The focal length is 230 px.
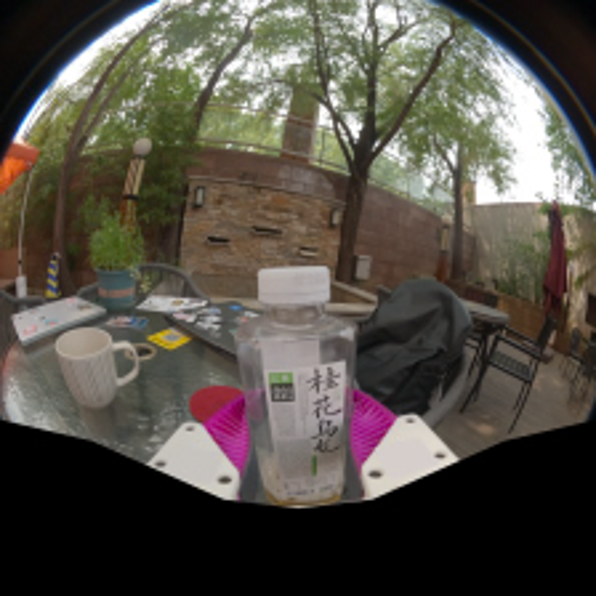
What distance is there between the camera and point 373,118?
3.06 meters

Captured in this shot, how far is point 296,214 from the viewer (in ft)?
11.04

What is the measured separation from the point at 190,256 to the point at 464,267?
535.7 centimetres

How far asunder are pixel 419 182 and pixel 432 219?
0.92 metres

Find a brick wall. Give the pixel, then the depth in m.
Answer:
[254,227], 3.183 m

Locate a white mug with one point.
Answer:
[97, 365]

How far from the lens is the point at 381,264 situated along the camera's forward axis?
13.495 ft

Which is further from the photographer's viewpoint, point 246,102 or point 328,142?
point 328,142

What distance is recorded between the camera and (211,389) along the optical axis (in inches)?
11.33

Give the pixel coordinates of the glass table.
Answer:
(54, 400)

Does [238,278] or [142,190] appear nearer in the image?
[142,190]

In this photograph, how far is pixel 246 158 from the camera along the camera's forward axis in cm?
292.5

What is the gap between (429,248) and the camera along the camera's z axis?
4.51 meters

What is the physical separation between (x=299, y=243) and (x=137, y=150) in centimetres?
266.3

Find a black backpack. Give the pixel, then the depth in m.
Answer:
[413, 341], 0.475 m

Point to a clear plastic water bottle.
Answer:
(294,373)

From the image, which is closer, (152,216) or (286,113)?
(152,216)

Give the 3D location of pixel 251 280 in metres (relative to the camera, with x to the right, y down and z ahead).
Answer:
(-0.672, -0.224, 3.203)

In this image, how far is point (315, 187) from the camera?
11.175ft

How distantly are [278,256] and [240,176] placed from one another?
1327 mm

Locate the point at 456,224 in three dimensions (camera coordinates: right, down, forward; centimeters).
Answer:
(339.9, -155.8, 400.6)

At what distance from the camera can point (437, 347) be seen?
0.42m
